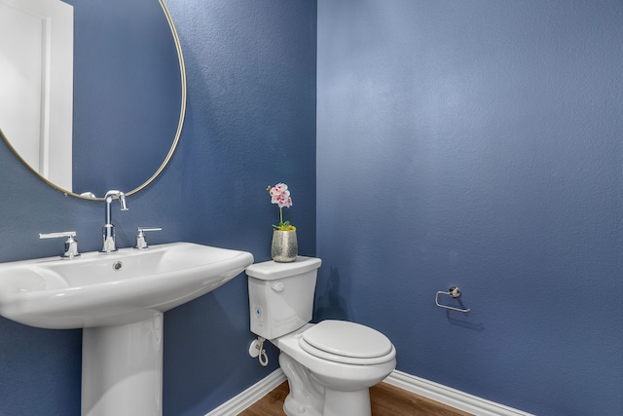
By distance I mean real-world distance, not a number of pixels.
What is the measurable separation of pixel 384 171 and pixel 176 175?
3.69 ft

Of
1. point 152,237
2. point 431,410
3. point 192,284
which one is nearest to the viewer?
point 192,284

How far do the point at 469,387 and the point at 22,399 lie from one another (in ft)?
5.86

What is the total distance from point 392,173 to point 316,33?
112cm

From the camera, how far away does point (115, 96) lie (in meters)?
1.12

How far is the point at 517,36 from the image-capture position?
144 centimetres

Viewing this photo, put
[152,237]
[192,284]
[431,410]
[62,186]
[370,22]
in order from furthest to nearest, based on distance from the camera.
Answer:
[370,22]
[431,410]
[152,237]
[62,186]
[192,284]

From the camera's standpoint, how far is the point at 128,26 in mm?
1143

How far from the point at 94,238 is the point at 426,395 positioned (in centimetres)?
174

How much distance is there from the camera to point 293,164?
189 centimetres

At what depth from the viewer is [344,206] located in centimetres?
198

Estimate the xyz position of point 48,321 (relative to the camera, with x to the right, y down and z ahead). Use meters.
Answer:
(-0.54, 0.23, 0.64)

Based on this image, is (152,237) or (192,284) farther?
(152,237)

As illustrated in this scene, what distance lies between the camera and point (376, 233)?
1851 millimetres

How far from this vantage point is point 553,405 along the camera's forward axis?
1.36 metres

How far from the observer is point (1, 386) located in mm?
861

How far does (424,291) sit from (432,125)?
90 centimetres

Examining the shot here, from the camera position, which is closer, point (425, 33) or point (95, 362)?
point (95, 362)

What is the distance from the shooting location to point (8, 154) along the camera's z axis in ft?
2.91

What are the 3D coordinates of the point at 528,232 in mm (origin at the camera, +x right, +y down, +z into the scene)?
(986, 111, 1409)

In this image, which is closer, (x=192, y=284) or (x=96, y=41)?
(x=192, y=284)

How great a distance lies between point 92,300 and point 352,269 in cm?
150

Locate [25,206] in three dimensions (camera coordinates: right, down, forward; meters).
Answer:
(-0.84, -0.01, 0.91)
